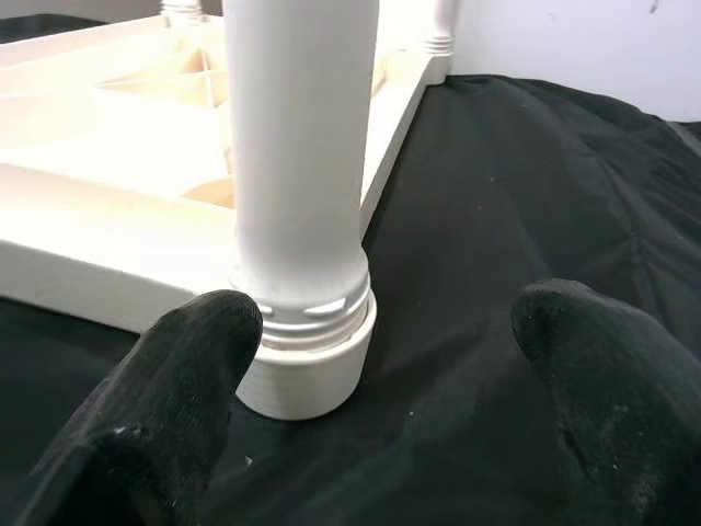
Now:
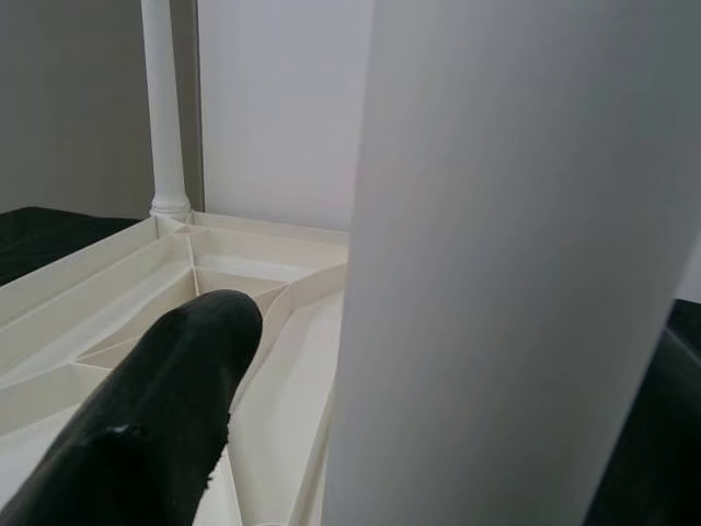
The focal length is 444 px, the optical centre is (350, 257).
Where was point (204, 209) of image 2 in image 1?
[219, 13]
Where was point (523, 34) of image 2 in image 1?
out of view
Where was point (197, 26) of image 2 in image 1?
out of view
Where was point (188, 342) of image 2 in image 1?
on the gripper
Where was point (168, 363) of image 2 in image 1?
on the gripper
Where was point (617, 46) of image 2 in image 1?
out of view
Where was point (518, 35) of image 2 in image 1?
out of view
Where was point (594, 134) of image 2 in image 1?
out of view
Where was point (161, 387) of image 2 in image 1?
on the gripper
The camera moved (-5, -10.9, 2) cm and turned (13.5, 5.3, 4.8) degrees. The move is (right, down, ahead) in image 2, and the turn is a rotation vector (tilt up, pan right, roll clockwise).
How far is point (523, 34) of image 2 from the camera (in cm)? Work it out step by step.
Same point in image 1: out of view, so can't triangulate
Estimated depth: about 4.3 cm
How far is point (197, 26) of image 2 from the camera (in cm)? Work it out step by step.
Same point in image 1: out of view, so can't triangulate
Estimated depth: about 57.8 cm
